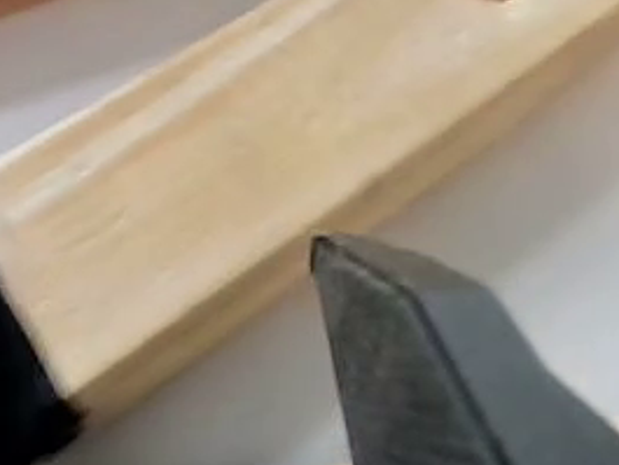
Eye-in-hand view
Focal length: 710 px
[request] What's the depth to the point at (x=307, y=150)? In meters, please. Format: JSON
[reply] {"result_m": 0.107}
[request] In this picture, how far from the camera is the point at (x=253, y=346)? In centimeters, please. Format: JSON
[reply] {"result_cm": 11.2}
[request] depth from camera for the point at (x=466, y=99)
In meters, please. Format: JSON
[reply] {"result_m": 0.117}
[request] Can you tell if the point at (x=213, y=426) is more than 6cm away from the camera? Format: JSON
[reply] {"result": true}
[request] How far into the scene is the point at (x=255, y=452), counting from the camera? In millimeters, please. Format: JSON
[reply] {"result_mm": 105}
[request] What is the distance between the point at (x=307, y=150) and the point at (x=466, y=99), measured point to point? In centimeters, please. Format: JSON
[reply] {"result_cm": 2.8}
